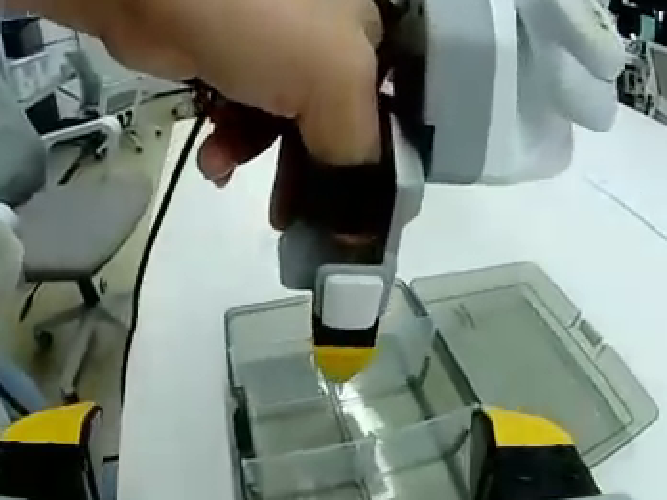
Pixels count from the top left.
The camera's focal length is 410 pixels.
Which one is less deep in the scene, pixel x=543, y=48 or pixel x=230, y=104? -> Pixel x=543, y=48
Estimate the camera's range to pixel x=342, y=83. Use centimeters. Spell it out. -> Ten centimetres
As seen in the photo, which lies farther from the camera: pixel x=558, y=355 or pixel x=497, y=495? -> Pixel x=558, y=355
